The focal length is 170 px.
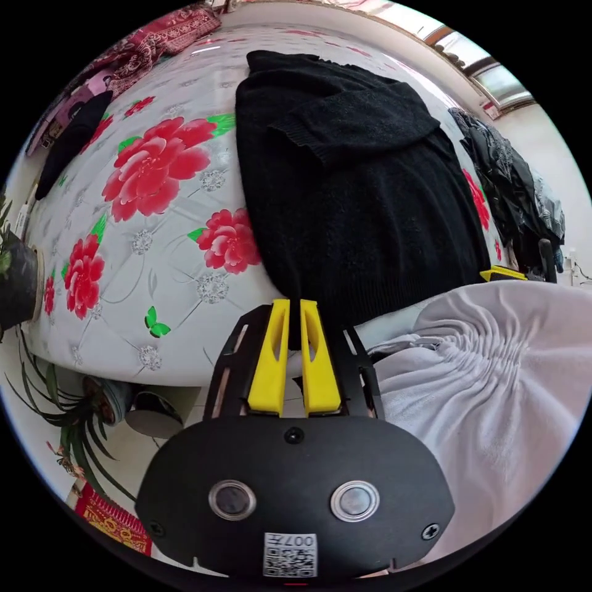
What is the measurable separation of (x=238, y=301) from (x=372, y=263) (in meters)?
0.17

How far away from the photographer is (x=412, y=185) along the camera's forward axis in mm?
216

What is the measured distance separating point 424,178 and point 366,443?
0.40 metres

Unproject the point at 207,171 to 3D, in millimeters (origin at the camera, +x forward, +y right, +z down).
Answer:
(169, -117, -169)

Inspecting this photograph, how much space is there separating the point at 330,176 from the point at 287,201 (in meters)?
0.07

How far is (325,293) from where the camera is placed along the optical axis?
191mm

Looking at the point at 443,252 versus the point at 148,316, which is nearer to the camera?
the point at 148,316

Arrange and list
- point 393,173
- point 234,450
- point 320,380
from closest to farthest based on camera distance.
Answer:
point 234,450 < point 320,380 < point 393,173

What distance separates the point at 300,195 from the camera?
0.18 m

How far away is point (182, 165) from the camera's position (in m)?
0.16

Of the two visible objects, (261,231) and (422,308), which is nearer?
(261,231)

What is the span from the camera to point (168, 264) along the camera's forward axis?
0.17 meters

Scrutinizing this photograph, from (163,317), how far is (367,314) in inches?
9.62

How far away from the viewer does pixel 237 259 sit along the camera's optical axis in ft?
0.60

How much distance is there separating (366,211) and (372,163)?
96 mm

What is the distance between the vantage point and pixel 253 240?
0.19 meters

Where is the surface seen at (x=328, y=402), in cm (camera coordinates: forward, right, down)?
(6.1, 1.3, 4.0)

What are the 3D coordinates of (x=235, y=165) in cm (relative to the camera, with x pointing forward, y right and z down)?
(17.7, -8.0, -17.6)

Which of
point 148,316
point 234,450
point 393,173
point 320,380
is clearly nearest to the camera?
point 234,450

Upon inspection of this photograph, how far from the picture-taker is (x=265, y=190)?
17.6 centimetres

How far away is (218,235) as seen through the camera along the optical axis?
178 millimetres

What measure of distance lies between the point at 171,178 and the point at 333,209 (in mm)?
221
